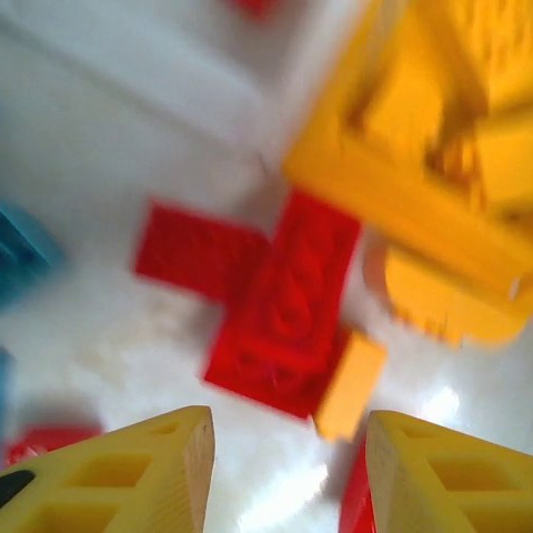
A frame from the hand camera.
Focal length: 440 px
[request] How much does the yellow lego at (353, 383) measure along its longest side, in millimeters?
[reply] Around 43 mm long.
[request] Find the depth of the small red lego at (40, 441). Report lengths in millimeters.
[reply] The camera is 167 mm from the small red lego at (40, 441).
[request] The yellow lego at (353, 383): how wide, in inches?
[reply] 0.6 in, roughly.
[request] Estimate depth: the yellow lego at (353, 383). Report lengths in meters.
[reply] The depth is 0.167 m.
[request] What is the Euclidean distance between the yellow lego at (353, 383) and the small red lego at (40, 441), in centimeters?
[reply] I'd say 12.3 cm.
